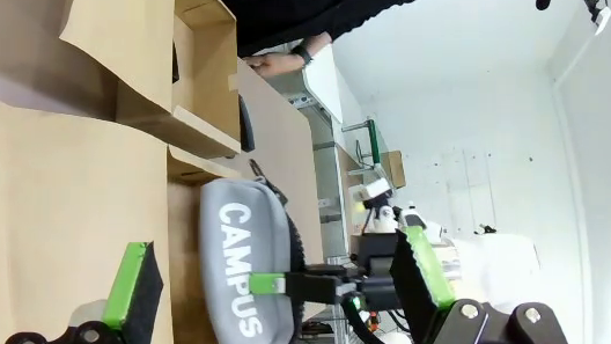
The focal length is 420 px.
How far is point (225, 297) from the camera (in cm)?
43.0
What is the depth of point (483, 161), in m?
2.987
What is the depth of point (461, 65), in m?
3.148
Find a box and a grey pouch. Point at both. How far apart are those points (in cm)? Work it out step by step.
Box: pixel (138, 4), depth ≈ 41.5 cm
Grey pouch: pixel (247, 238), depth ≈ 45.6 cm
Gap across the image ≈ 27.6 cm
Depth gap = 45.6 − 41.5 = 4.1 cm
Distance = √(gap across the image² + depth gap²) = √(27.6² + 4.1²) = 27.9 cm
